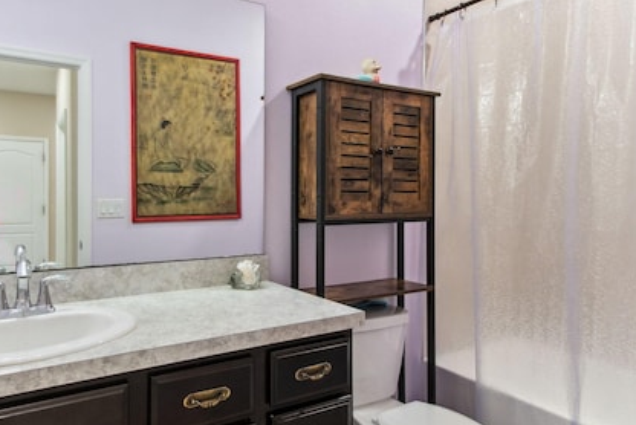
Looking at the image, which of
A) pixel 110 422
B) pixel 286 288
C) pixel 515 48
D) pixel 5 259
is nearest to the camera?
pixel 110 422

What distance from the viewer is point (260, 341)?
1.11 meters

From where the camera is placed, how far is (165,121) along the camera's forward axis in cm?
151

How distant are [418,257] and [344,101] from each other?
3.06 ft

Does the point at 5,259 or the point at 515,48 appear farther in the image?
the point at 515,48

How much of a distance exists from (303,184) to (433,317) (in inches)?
32.0

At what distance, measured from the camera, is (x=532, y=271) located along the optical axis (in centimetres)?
193

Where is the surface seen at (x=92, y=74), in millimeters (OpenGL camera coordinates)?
(-709, 435, -1364)

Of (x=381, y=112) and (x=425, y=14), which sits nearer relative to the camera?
(x=381, y=112)

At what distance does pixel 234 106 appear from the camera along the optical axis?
1.65 metres

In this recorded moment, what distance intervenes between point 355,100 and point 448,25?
31.4 inches

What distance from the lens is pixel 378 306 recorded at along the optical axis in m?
1.96

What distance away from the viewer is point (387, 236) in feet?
7.02

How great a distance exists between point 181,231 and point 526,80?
1.46m

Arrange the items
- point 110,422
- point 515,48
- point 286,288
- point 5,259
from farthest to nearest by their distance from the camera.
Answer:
point 515,48
point 286,288
point 5,259
point 110,422

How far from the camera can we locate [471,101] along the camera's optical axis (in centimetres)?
209

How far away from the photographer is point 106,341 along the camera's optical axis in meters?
0.96

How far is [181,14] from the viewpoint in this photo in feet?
5.02

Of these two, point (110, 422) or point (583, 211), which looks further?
point (583, 211)

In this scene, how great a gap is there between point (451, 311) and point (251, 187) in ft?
3.71

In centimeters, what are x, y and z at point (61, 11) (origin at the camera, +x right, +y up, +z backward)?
(-78, 61, -130)

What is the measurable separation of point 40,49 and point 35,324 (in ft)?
2.60

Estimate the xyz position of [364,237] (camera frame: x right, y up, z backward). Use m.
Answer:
(0.19, -0.11, -2.07)
